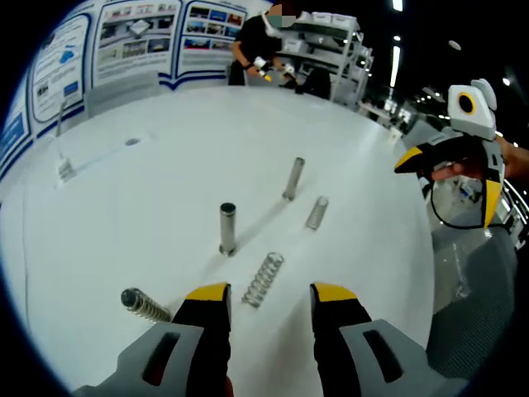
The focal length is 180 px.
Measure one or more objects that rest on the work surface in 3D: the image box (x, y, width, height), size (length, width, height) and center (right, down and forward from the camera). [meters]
1. metal pin: [219, 203, 17, 53], [0.013, 0.010, 0.057], [-0.030, 0.028, 0.139] m

